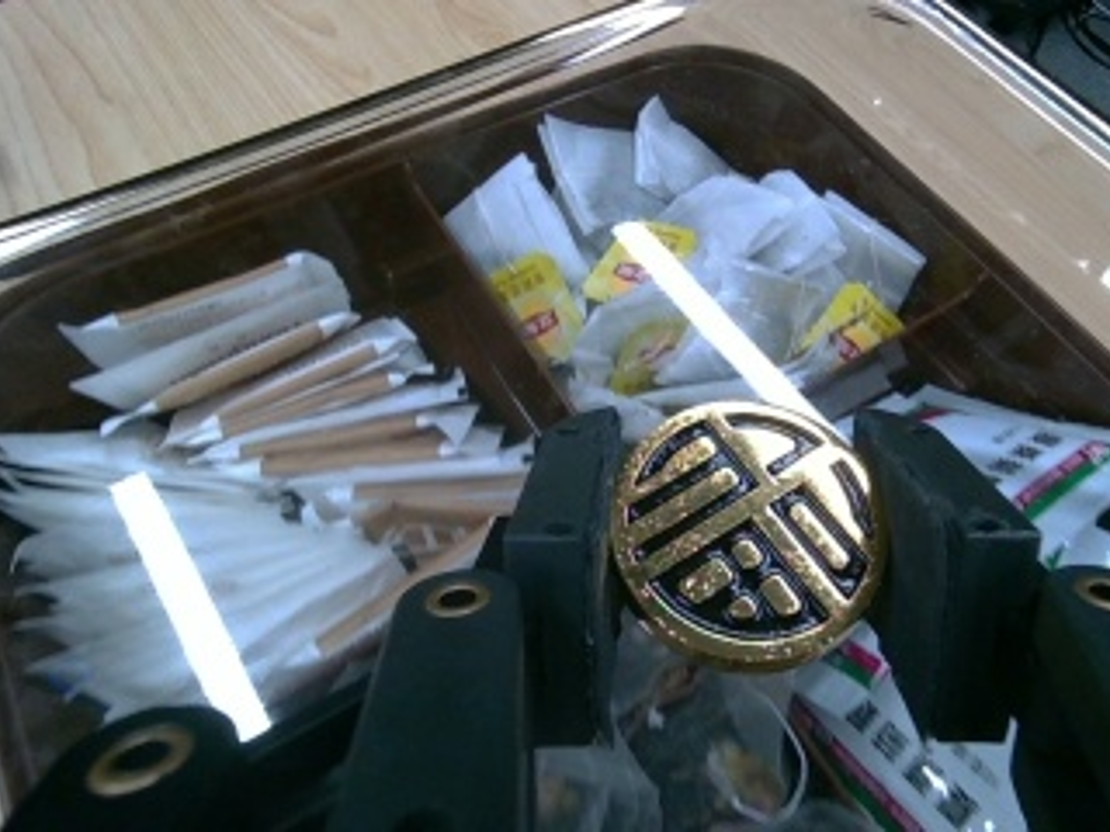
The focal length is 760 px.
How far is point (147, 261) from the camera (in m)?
0.196
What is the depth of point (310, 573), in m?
0.164
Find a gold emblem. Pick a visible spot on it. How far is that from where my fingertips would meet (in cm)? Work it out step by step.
Where the fingertips would meet: pixel (731, 459), depth ≈ 11.2 cm
Gold emblem: pixel (747, 539), depth ≈ 8.6 cm
Forward = object depth - fingertip depth = 8.6 - 11.2 = -2.6 cm
Right of the fingertips ≈ 0.0 cm
Down from the fingertips ≈ 0.8 cm
Distance = sqrt(forward^2 + right^2 + down^2) = sqrt((-2.6)^2 + 0.0^2 + 0.8^2) = 2.7 cm
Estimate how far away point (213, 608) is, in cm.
16.0
